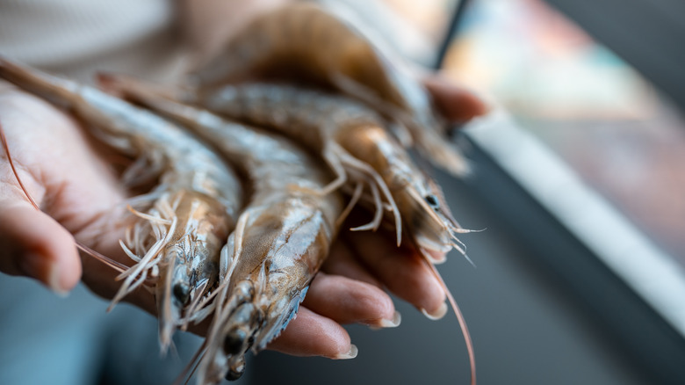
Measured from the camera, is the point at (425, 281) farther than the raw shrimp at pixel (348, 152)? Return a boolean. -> false
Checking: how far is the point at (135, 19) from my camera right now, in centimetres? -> Looks like 34.3 cm.
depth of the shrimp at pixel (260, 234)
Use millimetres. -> The shrimp at pixel (260, 234) sits about 227 mm away.
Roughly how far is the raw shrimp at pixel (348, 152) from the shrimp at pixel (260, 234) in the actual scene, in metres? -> Estimated: 0.063 m.
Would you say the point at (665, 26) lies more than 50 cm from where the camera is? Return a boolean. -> false
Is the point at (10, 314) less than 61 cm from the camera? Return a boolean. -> true
